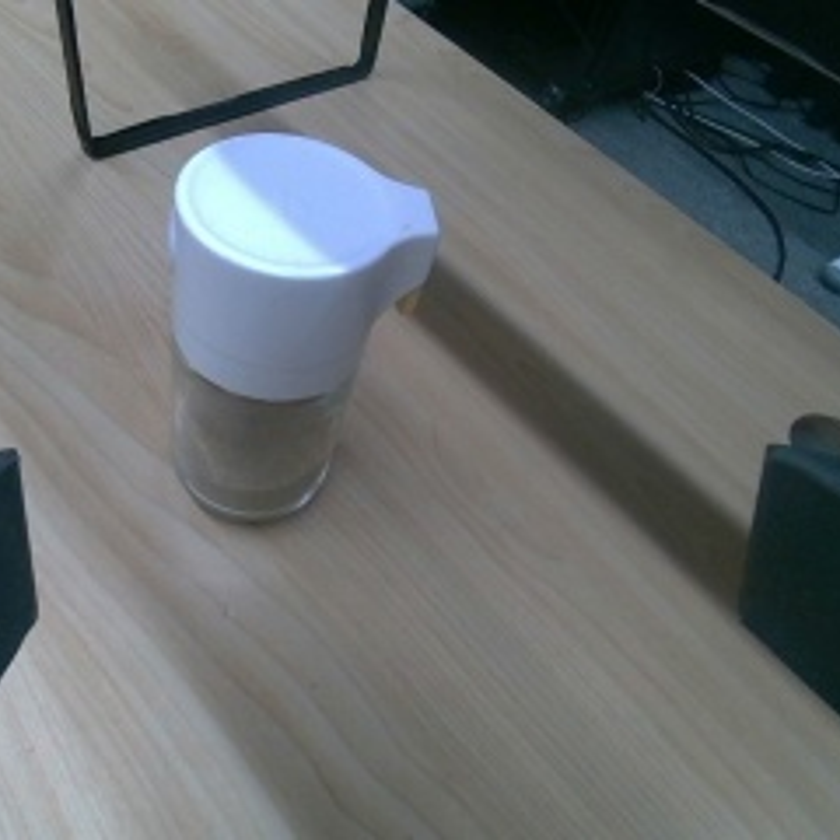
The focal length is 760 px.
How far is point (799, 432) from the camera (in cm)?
37.7
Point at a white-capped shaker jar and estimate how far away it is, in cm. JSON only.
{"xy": [302, 236], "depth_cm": 21.3}
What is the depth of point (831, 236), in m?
1.688
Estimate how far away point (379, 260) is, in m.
0.214
